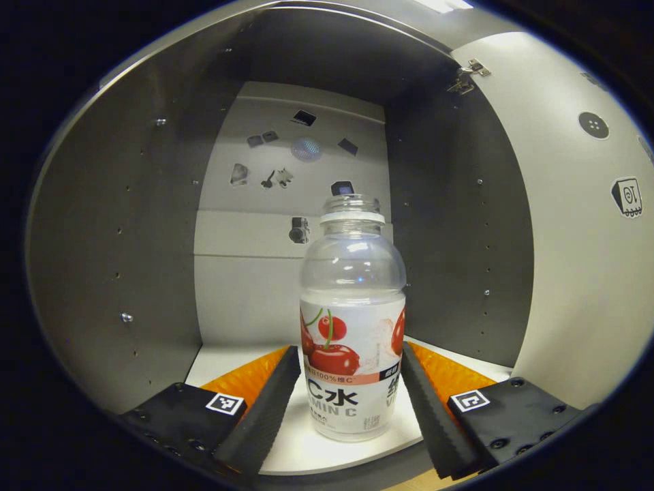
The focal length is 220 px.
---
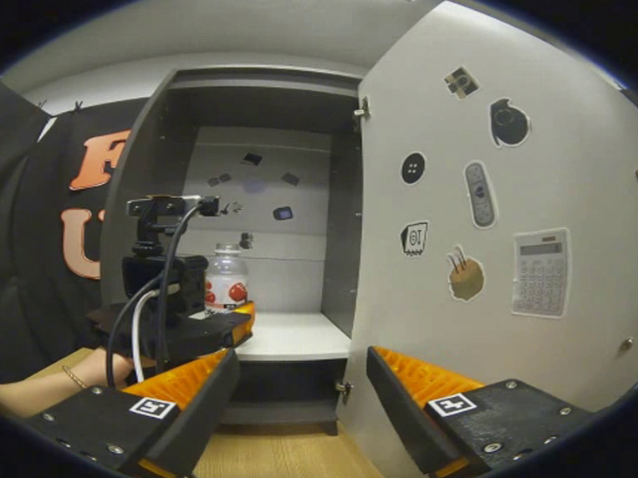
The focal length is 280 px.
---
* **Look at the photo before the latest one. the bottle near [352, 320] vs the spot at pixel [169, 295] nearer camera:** the bottle near [352, 320]
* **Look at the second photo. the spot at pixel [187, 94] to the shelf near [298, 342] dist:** 57.7 cm
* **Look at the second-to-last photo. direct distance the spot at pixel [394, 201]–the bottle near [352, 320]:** 36.7 cm
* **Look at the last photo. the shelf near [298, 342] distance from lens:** 41.8 cm
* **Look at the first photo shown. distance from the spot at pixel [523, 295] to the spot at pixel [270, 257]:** 35.2 cm
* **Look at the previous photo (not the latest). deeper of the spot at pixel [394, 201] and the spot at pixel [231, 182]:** the spot at pixel [394, 201]
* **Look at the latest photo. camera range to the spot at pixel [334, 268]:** 56.4 cm
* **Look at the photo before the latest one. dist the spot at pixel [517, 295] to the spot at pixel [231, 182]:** 44.1 cm
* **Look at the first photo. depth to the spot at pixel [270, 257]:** 33.6 cm
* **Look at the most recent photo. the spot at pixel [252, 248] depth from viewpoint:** 61.7 cm
